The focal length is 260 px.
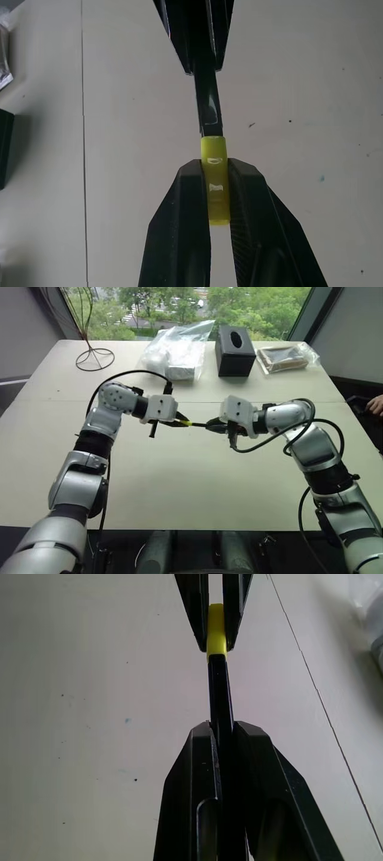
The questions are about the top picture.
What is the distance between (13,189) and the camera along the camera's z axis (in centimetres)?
30.3

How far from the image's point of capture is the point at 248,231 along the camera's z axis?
62 mm

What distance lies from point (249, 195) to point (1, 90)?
0.483 metres

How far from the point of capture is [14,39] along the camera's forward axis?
1.494 feet

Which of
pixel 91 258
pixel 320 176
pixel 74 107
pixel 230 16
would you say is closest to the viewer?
pixel 230 16

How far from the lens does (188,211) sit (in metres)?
0.066

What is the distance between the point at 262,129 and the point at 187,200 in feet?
0.451

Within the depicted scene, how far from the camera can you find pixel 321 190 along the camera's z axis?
0.163 metres

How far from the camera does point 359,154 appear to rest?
16.2cm

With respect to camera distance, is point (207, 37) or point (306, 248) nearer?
point (306, 248)

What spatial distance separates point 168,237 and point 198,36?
0.072 meters

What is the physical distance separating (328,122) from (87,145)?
0.734 ft

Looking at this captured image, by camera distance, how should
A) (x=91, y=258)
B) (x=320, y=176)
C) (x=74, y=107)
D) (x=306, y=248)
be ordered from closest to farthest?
(x=306, y=248) < (x=320, y=176) < (x=91, y=258) < (x=74, y=107)

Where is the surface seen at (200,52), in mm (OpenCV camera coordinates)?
(3, -35, 98)

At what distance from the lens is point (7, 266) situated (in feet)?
0.839

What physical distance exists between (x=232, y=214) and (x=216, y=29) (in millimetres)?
67

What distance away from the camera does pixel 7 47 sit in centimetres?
42.4

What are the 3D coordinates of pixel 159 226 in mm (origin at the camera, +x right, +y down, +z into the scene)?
(-8, 21, 65)

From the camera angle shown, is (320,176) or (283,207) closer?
(283,207)

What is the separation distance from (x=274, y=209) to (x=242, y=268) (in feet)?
0.061

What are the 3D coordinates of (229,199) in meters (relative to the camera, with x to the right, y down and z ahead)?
(0.013, 0.019, 0.088)

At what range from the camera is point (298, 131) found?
0.181 metres

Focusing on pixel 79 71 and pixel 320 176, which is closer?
pixel 320 176
